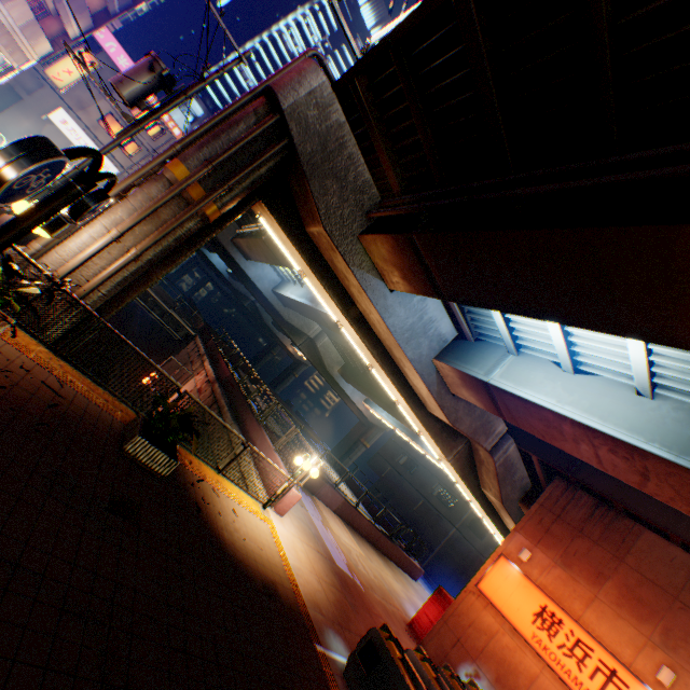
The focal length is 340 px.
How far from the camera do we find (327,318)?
874 inches

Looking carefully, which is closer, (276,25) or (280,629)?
(280,629)

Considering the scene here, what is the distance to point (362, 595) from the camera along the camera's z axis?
40.1ft

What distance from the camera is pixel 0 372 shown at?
559 cm

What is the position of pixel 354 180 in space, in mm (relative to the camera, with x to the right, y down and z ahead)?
(259, -4643, 9742)

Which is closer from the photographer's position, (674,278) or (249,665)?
(674,278)

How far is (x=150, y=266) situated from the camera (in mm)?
8797

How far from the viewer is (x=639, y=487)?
8.44 m

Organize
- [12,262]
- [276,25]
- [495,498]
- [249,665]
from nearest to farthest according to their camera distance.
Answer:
[249,665]
[12,262]
[495,498]
[276,25]

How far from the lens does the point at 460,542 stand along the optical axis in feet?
130

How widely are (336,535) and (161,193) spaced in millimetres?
15233

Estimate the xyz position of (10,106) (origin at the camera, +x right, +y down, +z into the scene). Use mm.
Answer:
(-31656, -22583, 32625)

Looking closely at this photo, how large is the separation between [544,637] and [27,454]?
50.1 ft

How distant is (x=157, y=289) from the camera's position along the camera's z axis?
33.2 metres

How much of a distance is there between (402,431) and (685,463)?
89.4 ft

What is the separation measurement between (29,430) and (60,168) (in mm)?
4535

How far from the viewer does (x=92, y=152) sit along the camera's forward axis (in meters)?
2.80

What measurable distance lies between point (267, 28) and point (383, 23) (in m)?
24.4

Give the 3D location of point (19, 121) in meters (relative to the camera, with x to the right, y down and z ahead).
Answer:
(-28.34, -19.50, 30.08)

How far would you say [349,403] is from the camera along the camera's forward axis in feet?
134

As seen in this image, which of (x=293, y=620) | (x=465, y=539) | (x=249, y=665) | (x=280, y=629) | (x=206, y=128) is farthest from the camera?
(x=465, y=539)

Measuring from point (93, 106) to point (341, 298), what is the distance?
36.8 metres
